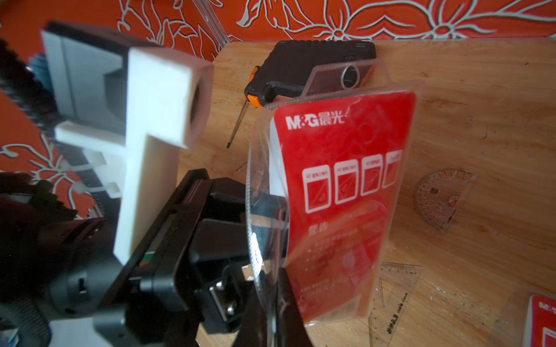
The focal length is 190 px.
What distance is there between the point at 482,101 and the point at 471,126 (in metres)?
0.050

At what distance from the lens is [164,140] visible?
0.079 metres

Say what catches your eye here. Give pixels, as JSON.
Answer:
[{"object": "clear set square", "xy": [394, 300]}, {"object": "clear protractor", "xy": [445, 198]}]

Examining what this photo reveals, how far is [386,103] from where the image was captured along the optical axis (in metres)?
0.094

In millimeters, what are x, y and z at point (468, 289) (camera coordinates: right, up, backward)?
(241, -138, -238)

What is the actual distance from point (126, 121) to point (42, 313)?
0.113 metres

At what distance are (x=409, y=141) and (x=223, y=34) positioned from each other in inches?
35.23

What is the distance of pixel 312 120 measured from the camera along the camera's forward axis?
8.9 centimetres

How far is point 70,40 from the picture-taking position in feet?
0.210

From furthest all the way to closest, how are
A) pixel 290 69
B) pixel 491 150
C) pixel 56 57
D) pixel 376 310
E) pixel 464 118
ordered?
pixel 290 69 > pixel 464 118 > pixel 491 150 > pixel 376 310 > pixel 56 57

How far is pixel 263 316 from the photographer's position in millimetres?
68

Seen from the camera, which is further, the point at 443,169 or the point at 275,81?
the point at 275,81

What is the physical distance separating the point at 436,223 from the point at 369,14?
0.459 metres

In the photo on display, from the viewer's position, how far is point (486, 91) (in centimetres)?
32.8

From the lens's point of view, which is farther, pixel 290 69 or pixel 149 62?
pixel 290 69

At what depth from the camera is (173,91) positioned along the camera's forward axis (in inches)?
2.79

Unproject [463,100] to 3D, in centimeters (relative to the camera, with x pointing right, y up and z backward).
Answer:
(33.2, 11.0, -33.5)

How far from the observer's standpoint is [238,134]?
1.740ft
